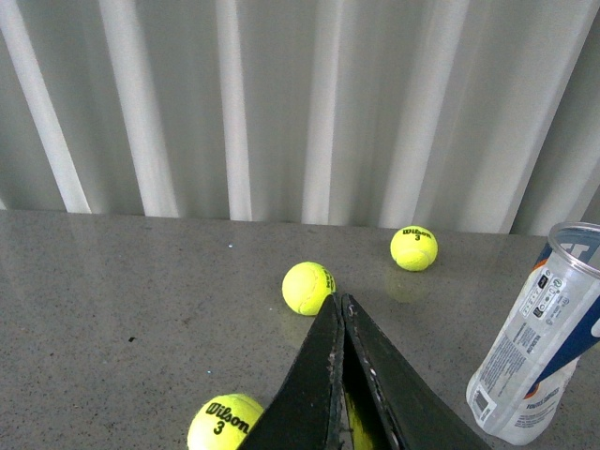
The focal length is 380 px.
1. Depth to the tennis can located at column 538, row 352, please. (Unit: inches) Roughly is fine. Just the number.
11
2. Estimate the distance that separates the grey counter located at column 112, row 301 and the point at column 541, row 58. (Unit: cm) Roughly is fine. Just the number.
68
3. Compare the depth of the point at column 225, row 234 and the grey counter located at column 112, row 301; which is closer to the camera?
grey counter located at column 112, row 301
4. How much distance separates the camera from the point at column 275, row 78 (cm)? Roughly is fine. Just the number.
57
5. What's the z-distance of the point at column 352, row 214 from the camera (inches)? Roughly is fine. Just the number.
27
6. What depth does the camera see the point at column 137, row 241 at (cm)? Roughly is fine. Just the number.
61
